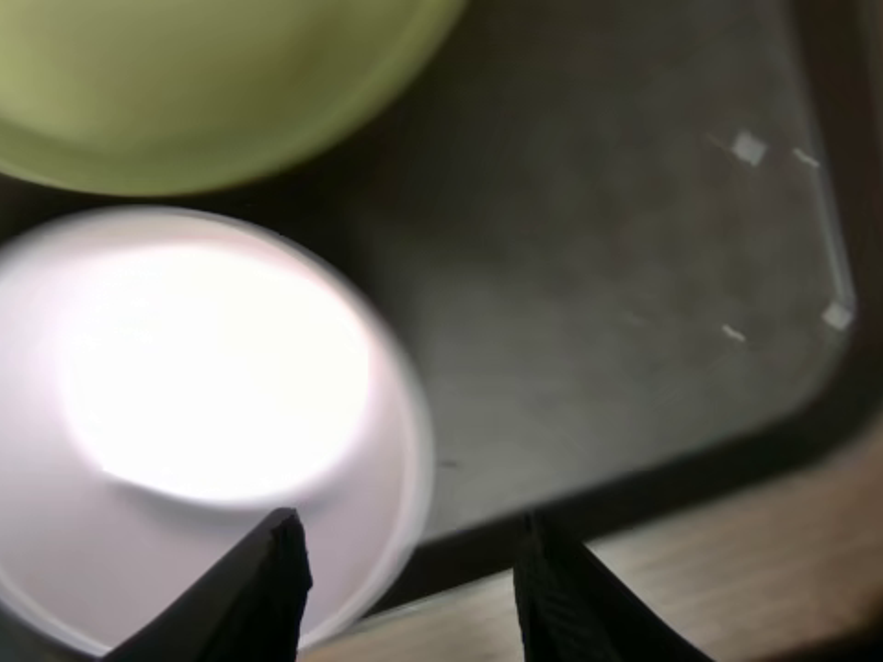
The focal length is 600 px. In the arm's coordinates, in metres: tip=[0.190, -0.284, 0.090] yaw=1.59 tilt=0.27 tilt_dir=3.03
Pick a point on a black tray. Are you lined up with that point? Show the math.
Black tray: at (604, 273)
Spot straight below the gripper: (388, 383)
Gap right in the picture ≈ 0.067 m
Gap up in the picture ≈ 0.035 m
Picture right, in the arm's axes = (cos(yaw), sin(yaw)) = (cos(1.59), sin(1.59)) = (-0.019, 1.000)
Picture up, in the arm's axes = (-sin(yaw), cos(yaw)) = (-1.000, -0.019)
Move = gap right * picture right + gap up * picture up = 0.067 * (-0.019, 1.000) + 0.035 * (-1.000, -0.019) = (-0.036, 0.066) m
Goal = tip + move = (0.190, -0.284) + (-0.036, 0.066) = (0.154, -0.218) m
Length of the move = sqrt((-0.036)^2 + 0.066^2) = 0.075 m
Lined up (within 0.02 m)? 0.075 >= 0.02, so no
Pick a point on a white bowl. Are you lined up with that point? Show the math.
White bowl: at (166, 385)
Spot straight below the gripper: (388, 383)
Gap right in the picture ≈ -0.069 m
Gap up in the picture ≈ -0.001 m
Picture right, in the arm's axes = (cos(yaw), sin(yaw)) = (cos(1.59), sin(1.59)) = (-0.019, 1.000)
Picture up, in the arm's axes = (-sin(yaw), cos(yaw)) = (-1.000, -0.019)
Move = gap right * picture right + gap up * picture up = -0.069 * (-0.019, 1.000) + (-0.001) * (-1.000, -0.019) = (0.002, -0.069) m
Goal = tip + move = (0.190, -0.284) + (0.002, -0.069) = (0.192, -0.353) m
Length of the move = sqrt(0.002^2 + (-0.069)^2) = 0.069 m
Lined up (within 0.02 m)? 0.069 >= 0.02, so no
